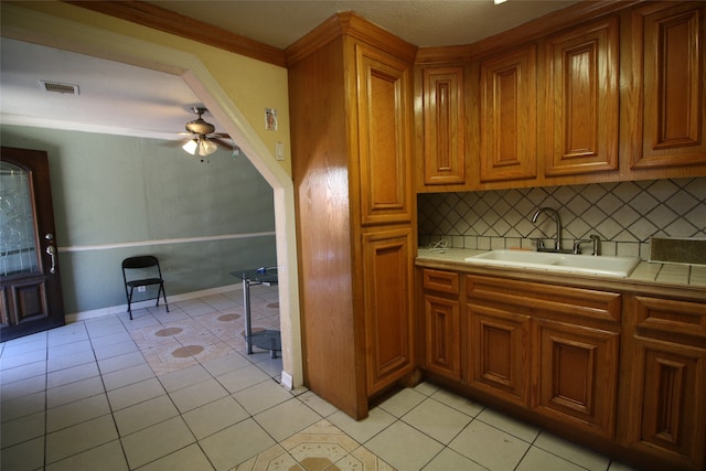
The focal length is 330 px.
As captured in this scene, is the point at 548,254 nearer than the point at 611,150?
No

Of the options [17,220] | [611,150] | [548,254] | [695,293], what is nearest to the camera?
[695,293]

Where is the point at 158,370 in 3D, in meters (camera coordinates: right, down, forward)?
(-1.62, 1.12, 2.70)

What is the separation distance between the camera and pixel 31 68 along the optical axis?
2.44 m

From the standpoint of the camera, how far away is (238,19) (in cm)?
174

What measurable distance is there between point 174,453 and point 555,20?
10.2 ft

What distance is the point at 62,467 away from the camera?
1682mm

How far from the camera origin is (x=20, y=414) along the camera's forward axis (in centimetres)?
214

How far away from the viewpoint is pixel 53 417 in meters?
2.10

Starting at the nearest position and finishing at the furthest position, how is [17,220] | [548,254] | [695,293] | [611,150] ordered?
1. [695,293]
2. [611,150]
3. [548,254]
4. [17,220]

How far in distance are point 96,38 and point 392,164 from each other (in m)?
1.60

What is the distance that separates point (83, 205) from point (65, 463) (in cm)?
333

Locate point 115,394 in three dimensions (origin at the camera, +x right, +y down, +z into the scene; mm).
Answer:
(-1718, 1148, 2354)

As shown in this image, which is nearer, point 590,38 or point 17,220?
point 590,38

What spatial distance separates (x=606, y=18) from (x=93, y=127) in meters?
5.04

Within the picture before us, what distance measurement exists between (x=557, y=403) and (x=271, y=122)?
232 centimetres

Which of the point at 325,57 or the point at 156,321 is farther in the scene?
the point at 156,321

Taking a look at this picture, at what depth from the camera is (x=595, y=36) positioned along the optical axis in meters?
1.68

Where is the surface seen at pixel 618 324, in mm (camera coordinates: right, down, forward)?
(1238, 417, 1520)

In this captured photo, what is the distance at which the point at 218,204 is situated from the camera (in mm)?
5117

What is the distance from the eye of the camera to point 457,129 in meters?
2.18

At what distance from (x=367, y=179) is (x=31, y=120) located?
4.19 meters

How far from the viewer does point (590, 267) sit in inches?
77.8
